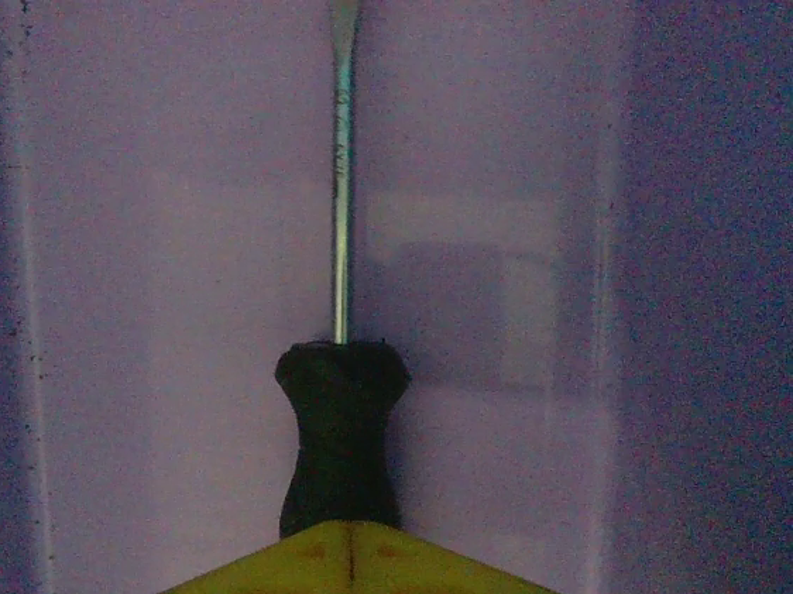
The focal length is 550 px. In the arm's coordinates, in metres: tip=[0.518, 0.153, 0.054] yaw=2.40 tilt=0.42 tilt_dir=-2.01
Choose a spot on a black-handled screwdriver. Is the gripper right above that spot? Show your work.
Black-handled screwdriver: pixel (342, 423)
Where the gripper would land: (370, 487)
Gap right in the picture ≈ -0.003 m
Gap up in the picture ≈ 0.019 m
Picture right, in the arm's axes = (cos(yaw), sin(yaw)) = (cos(2.40), sin(2.40)) = (-0.737, 0.675)
Picture up, in the arm's axes = (-sin(yaw), cos(yaw)) = (-0.675, -0.737)
Move = gap right * picture right + gap up * picture up = -0.003 * (-0.737, 0.675) + 0.019 * (-0.675, -0.737) = (-0.011, -0.016) m
New position = tip + move = (0.518, 0.153) + (-0.011, -0.016) = (0.507, 0.137) m
Length of the move = sqrt((-0.011)^2 + (-0.016)^2) = 0.019 m
Lined up (within 0.02 m)? 0.019 < 0.02, so yes
